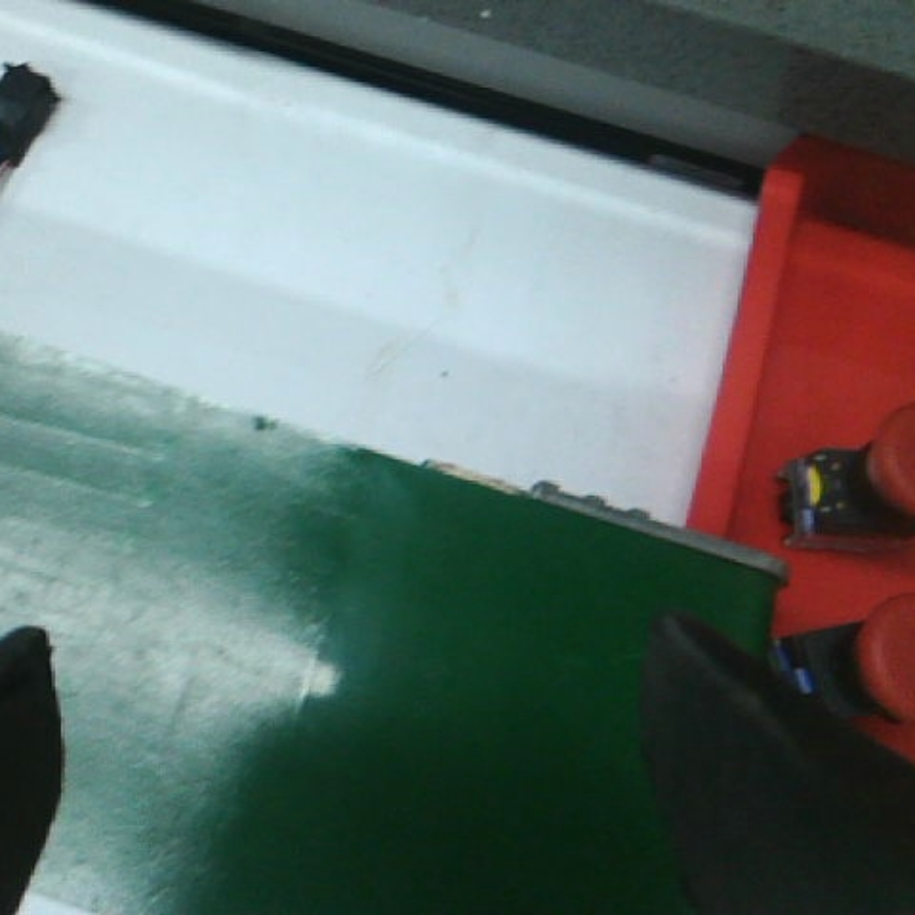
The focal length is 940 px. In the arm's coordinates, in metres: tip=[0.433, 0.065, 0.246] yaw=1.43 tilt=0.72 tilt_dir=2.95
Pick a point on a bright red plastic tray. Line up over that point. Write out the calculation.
Bright red plastic tray: pixel (828, 286)
Spot straight below the gripper: (348, 746)
Offset right in the image ≈ 0.196 m
Offset up in the image ≈ 0.173 m
Image right, in the arm's axes = (cos(yaw), sin(yaw)) = (cos(1.43), sin(1.43)) = (0.140, 0.990)
Image up, in the arm's axes = (-sin(yaw), cos(yaw)) = (-0.990, 0.140)
Move = offset right · image right + offset up · image up = 0.196 · (0.140, 0.990) + 0.173 · (-0.990, 0.140) = (-0.144, 0.218) m
Target = tip + move = (0.433, 0.065) + (-0.144, 0.218) = (0.289, 0.283) m
Distance to move = √((-0.144)² + 0.218²) = 0.261 m
Lined up already (within 0.02 m)? 0.261 ≥ 0.02, so no
